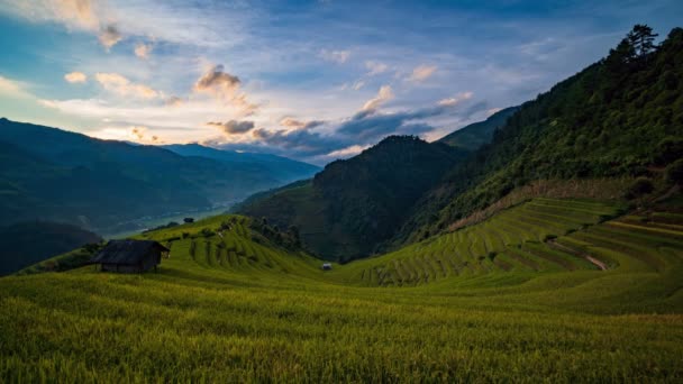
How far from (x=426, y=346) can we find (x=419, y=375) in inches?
103

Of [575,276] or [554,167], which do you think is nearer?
[575,276]

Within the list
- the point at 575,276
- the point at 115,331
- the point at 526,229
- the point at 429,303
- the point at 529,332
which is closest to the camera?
the point at 115,331

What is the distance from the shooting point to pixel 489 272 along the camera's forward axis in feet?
147

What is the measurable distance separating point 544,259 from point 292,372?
45.9 m

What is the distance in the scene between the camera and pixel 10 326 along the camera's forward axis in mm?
8109

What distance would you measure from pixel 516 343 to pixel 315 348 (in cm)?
650

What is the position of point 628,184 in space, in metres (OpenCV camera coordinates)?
(49.14, -1.25, 51.38)

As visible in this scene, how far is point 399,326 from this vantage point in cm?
1113

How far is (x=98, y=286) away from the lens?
15438 mm

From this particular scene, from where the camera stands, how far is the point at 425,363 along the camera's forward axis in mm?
6770

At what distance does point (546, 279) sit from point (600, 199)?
35138 millimetres

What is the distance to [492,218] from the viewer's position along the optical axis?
79.3m

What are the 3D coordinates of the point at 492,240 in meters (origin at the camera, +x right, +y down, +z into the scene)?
(29.72, 9.61, 59.03)

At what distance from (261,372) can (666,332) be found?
15733 mm

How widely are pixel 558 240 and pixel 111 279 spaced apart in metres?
54.9

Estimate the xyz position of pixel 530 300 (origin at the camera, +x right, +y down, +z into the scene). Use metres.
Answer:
(15.62, 8.95, 24.77)

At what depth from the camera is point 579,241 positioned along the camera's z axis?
4225 cm

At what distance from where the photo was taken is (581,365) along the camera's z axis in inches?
282

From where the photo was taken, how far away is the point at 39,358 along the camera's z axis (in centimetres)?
604

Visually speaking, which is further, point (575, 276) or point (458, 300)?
point (575, 276)

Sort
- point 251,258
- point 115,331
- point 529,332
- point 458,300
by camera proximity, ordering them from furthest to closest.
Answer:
point 251,258
point 458,300
point 529,332
point 115,331

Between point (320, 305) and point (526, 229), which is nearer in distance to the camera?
point (320, 305)
